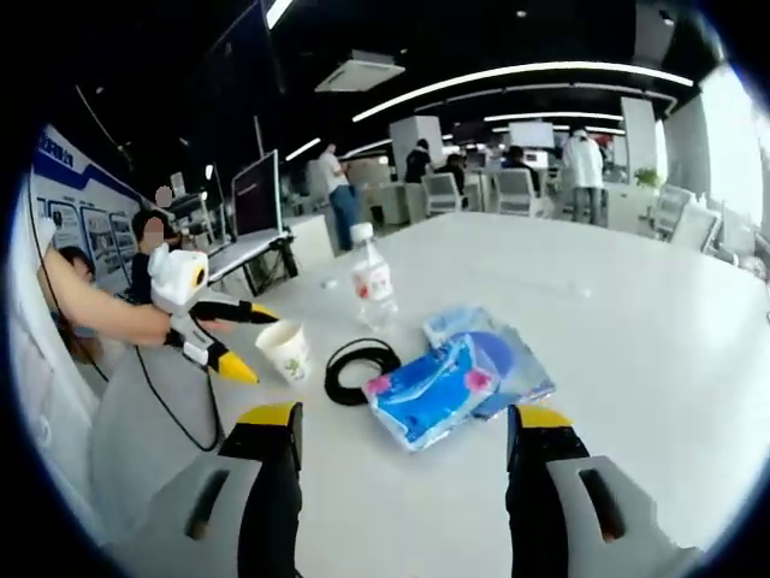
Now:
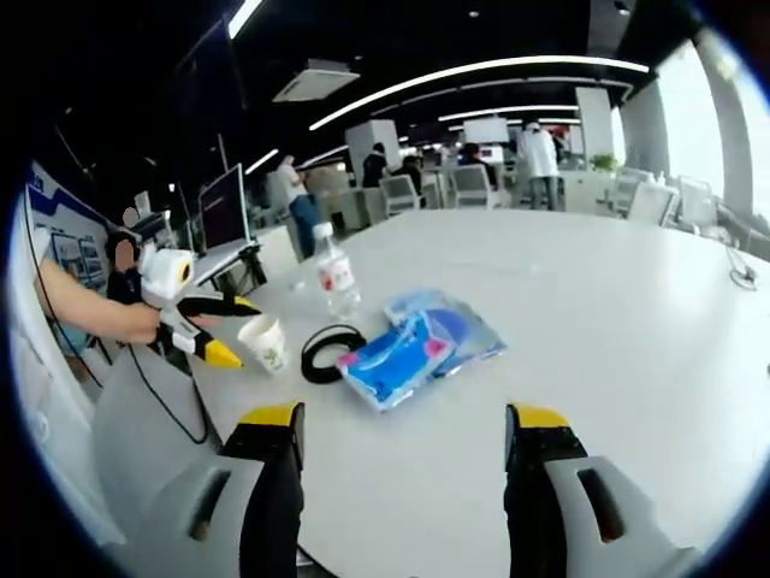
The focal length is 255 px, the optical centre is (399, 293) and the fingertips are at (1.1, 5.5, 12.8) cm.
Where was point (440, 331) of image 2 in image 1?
[484, 361]
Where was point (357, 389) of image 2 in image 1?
[387, 425]
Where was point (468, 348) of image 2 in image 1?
[513, 384]
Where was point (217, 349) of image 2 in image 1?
[231, 362]
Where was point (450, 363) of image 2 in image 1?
[493, 402]
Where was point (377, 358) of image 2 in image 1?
[413, 391]
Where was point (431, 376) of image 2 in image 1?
[470, 415]
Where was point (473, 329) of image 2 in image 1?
[519, 360]
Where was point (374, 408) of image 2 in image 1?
[404, 448]
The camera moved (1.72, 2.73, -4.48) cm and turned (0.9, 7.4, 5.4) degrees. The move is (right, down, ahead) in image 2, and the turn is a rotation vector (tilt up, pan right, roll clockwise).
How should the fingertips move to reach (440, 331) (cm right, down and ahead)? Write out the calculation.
In image 1: (484, 361)
Lens distortion: too large to triangulate
Depth by eye: about 32.5 cm
Right of the camera = (x - centre x) * depth / focal length = (440 - 399) * 32.5 / 255 = 5.2 cm
Down from the camera = (y - centre y) * depth / focal length = (331 - 293) * 32.5 / 255 = 4.8 cm
Offset = (right, down, depth) - fingertips = (5.2, 4.8, 32.5) - (1.1, 5.5, 12.8) = (4.1, -0.7, 19.7) cm
Between the fingers? no
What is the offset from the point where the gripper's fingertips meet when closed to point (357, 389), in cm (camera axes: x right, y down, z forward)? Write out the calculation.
In image 1: (387, 425)
Lens distortion: too large to triangulate
Depth by eye: about 26.6 cm
Right of the camera: about -4.6 cm
Down from the camera: about 10.6 cm
Offset = (right, down, depth) - fingertips = (-4.6, 10.6, 26.6) - (1.1, 5.5, 12.8) = (-5.7, 5.1, 13.8) cm
Between the fingers? no
